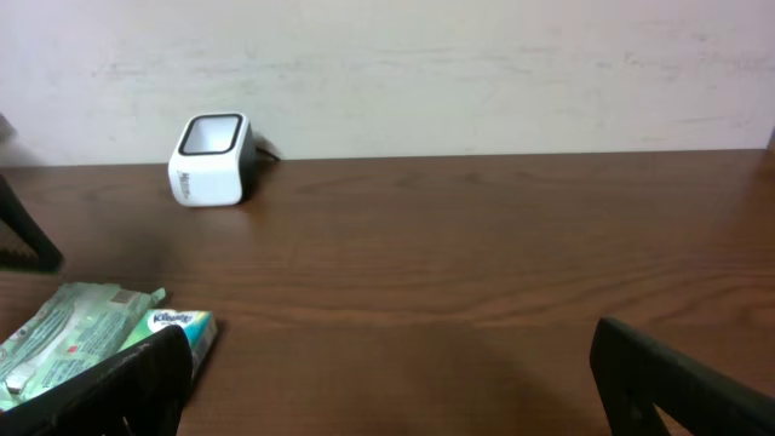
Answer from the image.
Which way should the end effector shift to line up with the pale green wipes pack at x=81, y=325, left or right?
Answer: Left.
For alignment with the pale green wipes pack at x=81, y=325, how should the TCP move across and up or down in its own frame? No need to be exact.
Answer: 22 cm left, then 12 cm down.
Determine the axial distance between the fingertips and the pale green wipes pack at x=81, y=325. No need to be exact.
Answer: 15 cm.
